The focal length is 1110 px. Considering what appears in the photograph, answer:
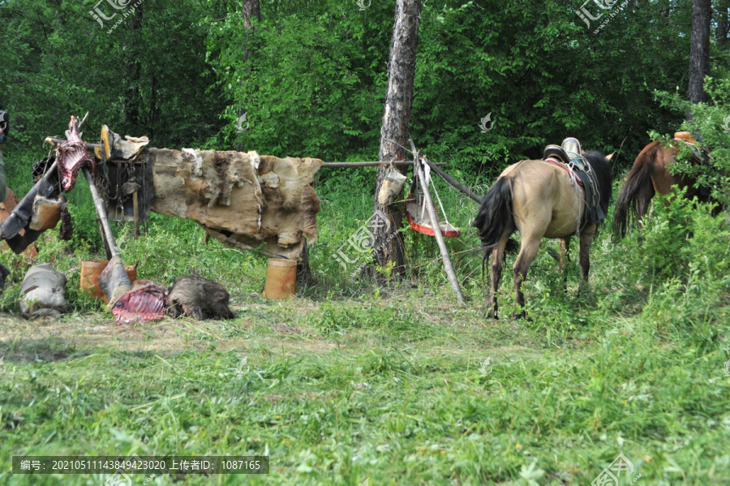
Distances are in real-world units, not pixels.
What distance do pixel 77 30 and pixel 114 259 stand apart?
20486mm

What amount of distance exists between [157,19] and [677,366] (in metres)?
26.3

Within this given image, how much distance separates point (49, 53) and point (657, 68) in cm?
1851

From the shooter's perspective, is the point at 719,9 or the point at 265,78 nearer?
the point at 265,78

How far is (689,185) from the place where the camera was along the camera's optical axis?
51.5ft

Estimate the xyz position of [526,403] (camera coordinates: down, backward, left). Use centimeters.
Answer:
(96, -665, -96)

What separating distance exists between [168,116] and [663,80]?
1461cm

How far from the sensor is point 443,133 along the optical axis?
27281 mm

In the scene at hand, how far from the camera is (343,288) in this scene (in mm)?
14508

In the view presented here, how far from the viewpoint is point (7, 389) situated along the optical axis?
6687 mm

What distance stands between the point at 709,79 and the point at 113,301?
639 centimetres

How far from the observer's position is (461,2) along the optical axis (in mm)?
27391

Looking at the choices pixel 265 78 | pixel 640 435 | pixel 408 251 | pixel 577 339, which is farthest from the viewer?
pixel 265 78

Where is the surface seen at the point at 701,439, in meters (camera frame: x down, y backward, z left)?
(0.98, -5.55, -1.68)

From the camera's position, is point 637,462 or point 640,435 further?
point 640,435

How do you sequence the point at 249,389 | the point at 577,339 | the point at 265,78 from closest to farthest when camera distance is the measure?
1. the point at 249,389
2. the point at 577,339
3. the point at 265,78

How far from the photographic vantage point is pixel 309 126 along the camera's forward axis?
25.2 metres

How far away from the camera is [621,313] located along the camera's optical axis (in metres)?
11.2

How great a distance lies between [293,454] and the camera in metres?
5.66

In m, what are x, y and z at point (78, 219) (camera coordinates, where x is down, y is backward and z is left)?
(-0.42, -19.92, 5.13)

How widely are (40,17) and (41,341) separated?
93.8 feet

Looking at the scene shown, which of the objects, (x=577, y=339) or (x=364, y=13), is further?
(x=364, y=13)

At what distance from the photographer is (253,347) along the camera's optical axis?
9422 millimetres
